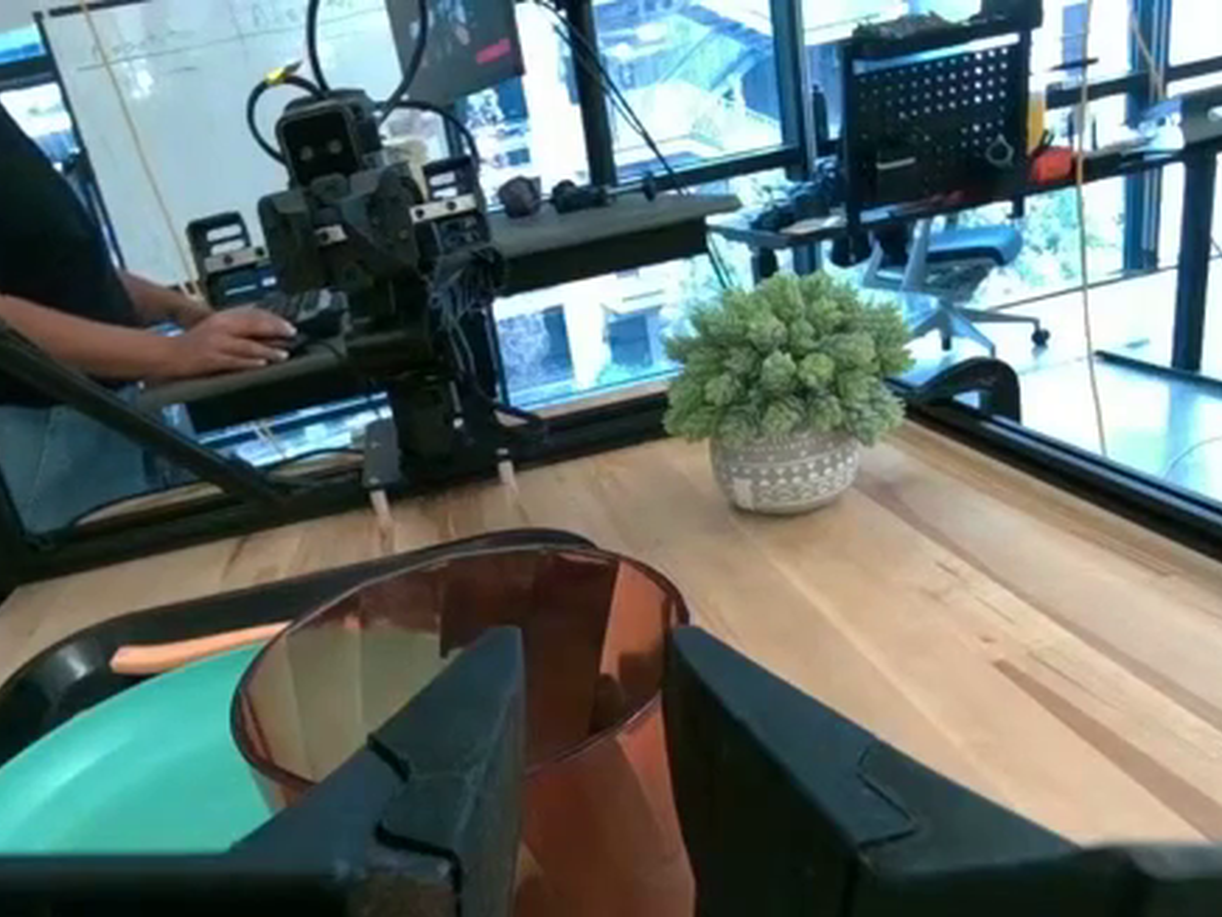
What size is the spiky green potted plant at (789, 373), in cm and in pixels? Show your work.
Real size: about 13.9 cm
Edges: (714, 469), (854, 291)
Apparent size = sqrt((854 - 714)^2 + (469 - 291)^2) = 226 px
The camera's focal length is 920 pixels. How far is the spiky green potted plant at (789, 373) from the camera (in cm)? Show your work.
Depth = focal length * real size / apparent size = 920 * 13.9 / 226 = 56.6 cm
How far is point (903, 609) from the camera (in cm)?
46.0
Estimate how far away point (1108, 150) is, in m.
2.386
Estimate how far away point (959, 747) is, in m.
0.359
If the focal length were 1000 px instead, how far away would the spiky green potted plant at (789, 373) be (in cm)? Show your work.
Depth = focal length * real size / apparent size = 1000 * 13.9 / 226 = 61.5 cm
